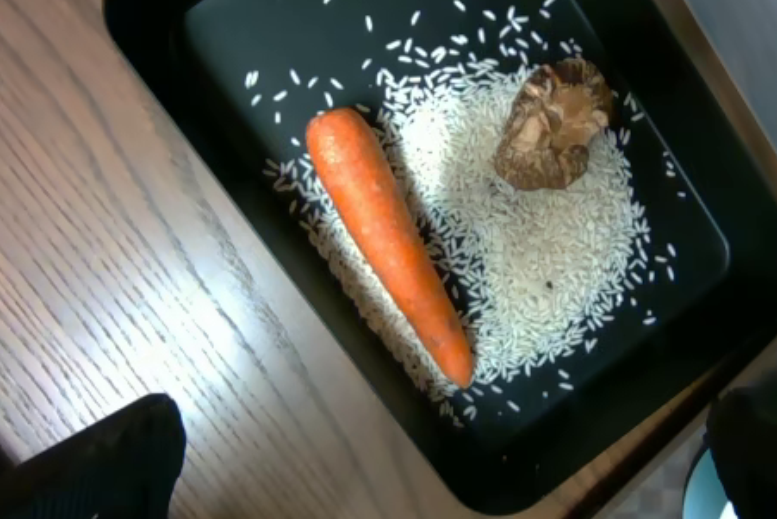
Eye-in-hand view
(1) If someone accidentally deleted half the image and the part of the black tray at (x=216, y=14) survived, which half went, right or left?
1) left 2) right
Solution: 2)
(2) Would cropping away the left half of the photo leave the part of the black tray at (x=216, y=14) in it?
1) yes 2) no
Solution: 2)
